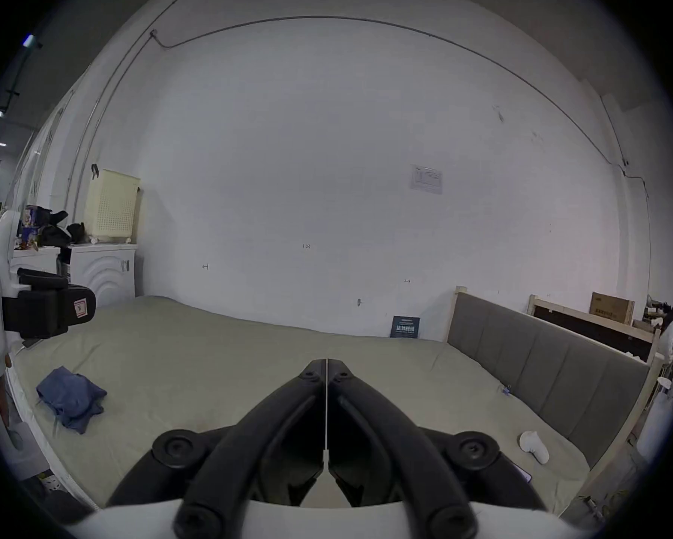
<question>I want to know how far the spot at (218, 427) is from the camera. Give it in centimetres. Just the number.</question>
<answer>36.7</answer>
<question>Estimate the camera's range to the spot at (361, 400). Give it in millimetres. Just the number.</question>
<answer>71</answer>
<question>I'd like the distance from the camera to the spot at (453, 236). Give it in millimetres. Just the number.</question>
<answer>1197</answer>
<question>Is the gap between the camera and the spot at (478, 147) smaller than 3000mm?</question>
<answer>yep</answer>
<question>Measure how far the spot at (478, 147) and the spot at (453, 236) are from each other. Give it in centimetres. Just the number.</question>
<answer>71.5</answer>
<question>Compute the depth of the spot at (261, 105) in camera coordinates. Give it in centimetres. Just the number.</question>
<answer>110.6</answer>
